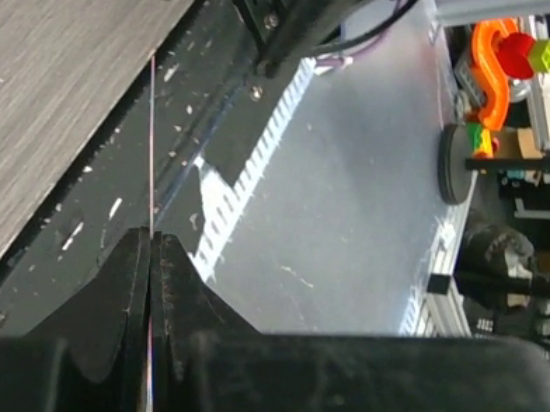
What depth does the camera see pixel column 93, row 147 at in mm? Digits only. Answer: 315
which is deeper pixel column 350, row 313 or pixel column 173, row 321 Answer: pixel column 350, row 313
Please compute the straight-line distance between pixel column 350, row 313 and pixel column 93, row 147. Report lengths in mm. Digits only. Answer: 365
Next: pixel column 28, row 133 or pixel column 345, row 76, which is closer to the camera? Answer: pixel column 28, row 133
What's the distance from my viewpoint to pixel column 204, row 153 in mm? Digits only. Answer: 395
